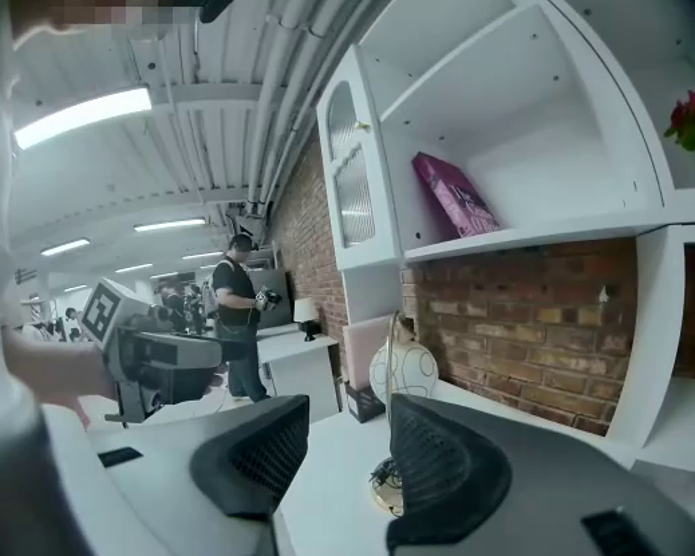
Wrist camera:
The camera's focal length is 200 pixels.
A string stretched from point (323, 397) to point (196, 340) would measure 5.3ft.
Straight-line distance, point (494, 256) to point (173, 212): 14.1ft.
The estimated distance from point (173, 205) to point (320, 288) is 9.4ft.
Of point (462, 347) and point (320, 288), nearest the camera position is point (462, 347).
Comparing point (196, 340) with point (173, 212), the object at greater depth is point (173, 212).
From the lens, point (173, 205) is about 8.3ft away.
Relative to the camera, point (323, 397) sits at a depth of 4.9ft.
